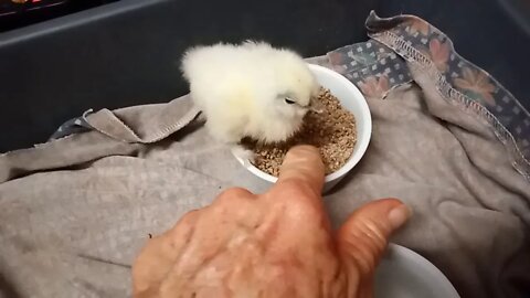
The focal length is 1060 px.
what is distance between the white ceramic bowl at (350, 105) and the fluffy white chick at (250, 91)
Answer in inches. 4.3 inches
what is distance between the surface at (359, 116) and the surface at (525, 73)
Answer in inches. 4.6 inches
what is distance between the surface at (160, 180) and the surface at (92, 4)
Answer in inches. 5.3 inches
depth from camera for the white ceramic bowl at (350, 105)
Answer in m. 0.763 metres
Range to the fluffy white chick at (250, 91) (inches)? 26.8 inches
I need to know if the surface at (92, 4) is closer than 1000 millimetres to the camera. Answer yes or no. yes
